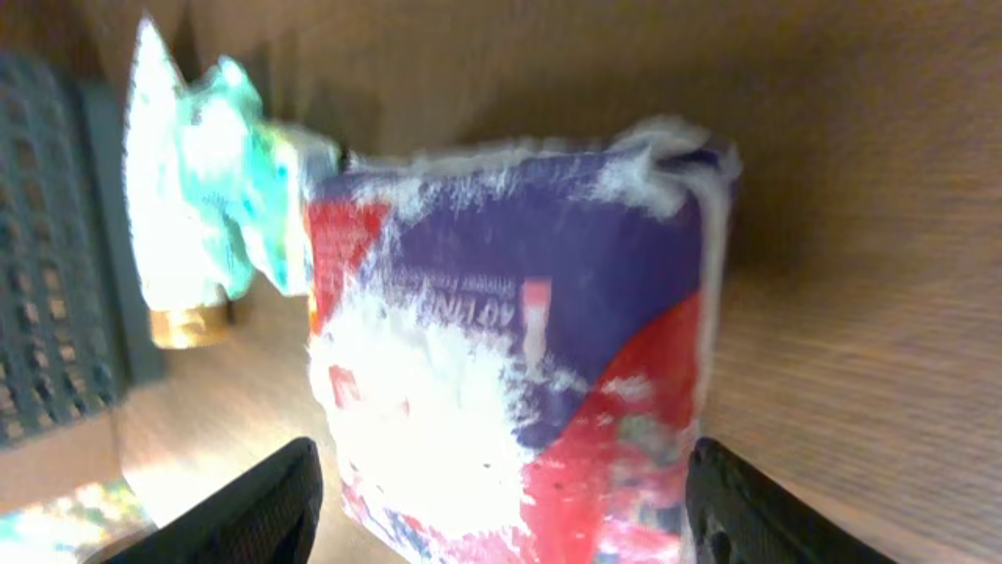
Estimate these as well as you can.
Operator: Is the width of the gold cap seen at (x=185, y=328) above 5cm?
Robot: no
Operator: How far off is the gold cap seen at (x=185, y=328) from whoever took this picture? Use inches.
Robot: Somewhere near 13.7in.
